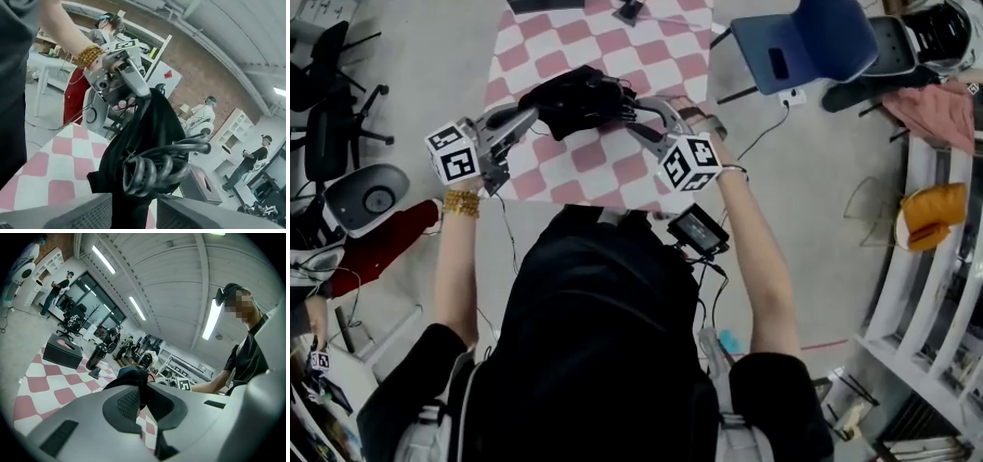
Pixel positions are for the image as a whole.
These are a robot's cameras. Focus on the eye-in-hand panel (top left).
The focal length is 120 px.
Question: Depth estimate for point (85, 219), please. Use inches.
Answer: 2.2 in

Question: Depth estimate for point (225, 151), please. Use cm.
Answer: 284.7 cm

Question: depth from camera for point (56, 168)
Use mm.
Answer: 253 mm

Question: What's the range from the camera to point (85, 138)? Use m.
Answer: 0.440 m

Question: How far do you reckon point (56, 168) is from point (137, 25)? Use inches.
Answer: 103.6 in

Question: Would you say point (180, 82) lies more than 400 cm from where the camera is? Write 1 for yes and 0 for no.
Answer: 0

